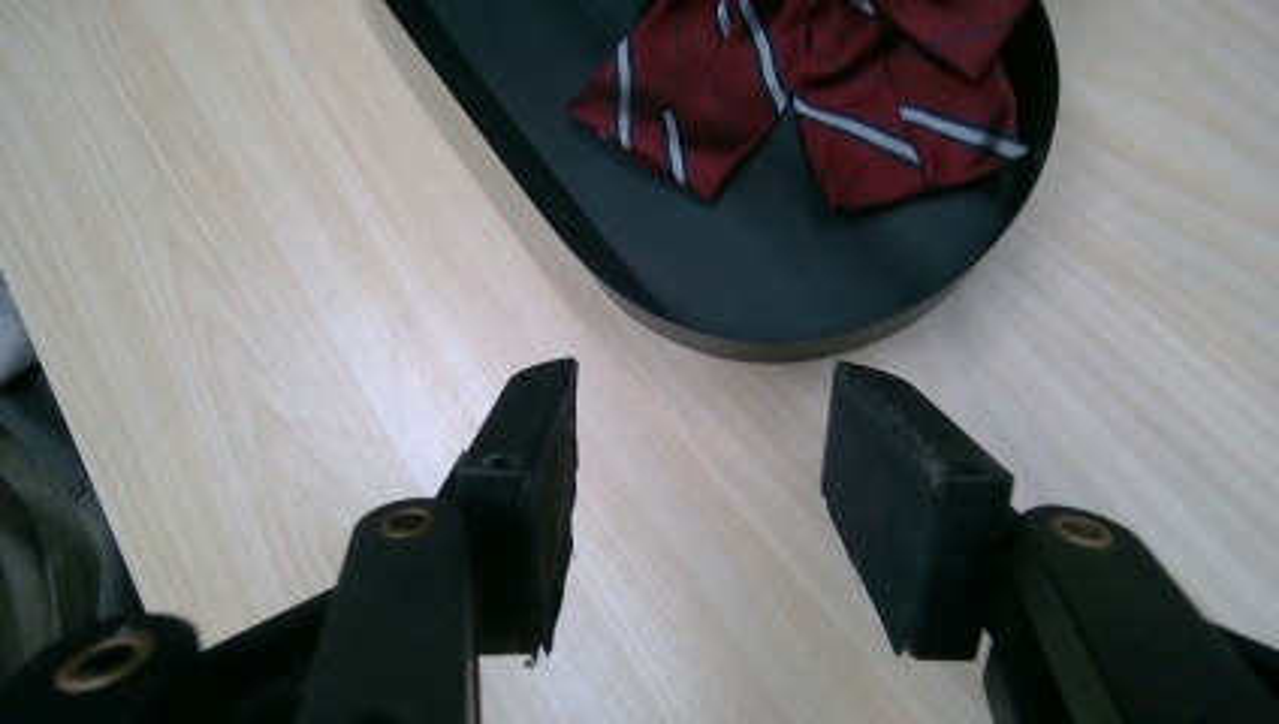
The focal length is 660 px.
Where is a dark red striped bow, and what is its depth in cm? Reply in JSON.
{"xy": [882, 67], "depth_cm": 20.7}
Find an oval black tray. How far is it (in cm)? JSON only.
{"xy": [764, 279], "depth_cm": 21.1}
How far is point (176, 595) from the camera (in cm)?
22.8
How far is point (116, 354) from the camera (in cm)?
25.5
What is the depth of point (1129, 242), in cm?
19.5
